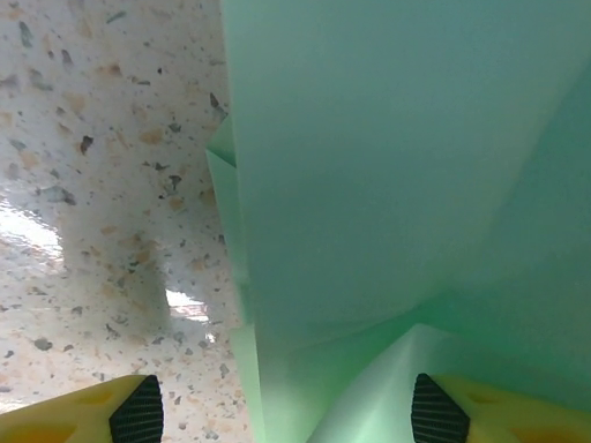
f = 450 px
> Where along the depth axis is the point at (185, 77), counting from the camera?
Somewhere near 8.3 cm.
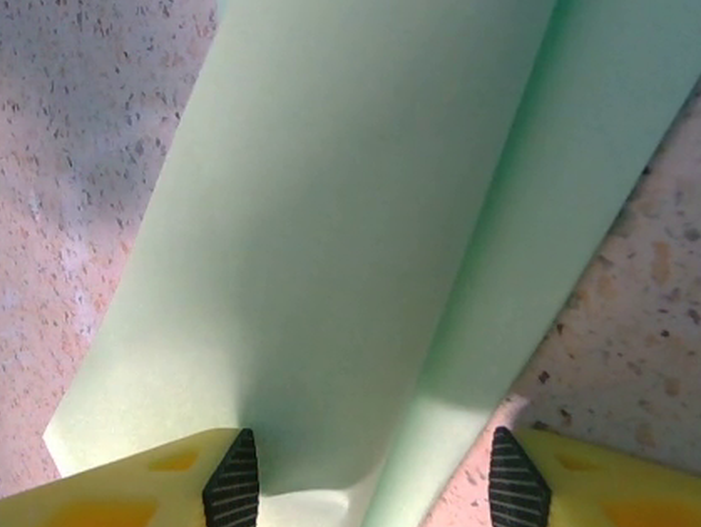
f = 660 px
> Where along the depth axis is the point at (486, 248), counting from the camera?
Somewhere near 8.7 cm.
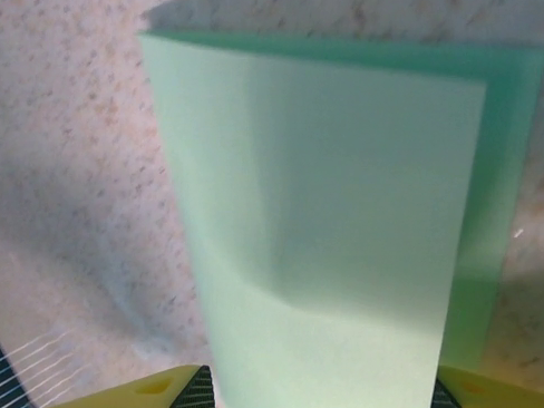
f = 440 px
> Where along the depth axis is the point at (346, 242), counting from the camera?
Somewhere near 9.8 cm.
